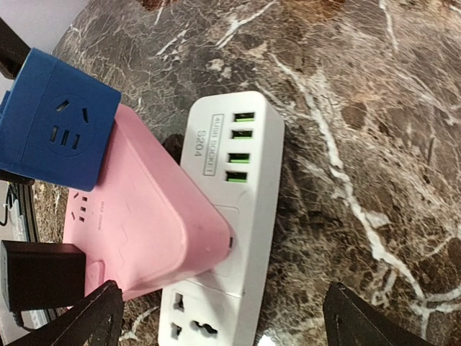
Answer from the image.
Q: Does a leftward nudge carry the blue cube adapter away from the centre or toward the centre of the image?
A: away from the centre
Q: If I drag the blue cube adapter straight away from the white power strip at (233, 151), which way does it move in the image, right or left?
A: left
